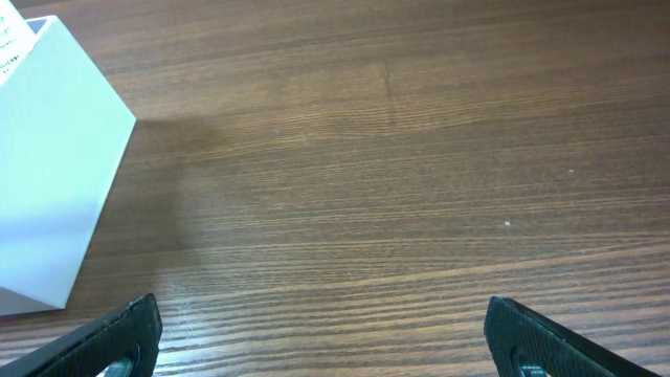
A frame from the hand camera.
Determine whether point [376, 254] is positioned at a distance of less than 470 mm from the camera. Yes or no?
Yes.
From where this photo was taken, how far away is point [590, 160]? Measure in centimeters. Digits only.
24.2
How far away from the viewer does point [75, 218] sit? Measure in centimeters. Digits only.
23.8
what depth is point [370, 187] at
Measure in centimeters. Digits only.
25.1
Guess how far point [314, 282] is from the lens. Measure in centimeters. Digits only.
21.3
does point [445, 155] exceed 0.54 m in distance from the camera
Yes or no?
No.
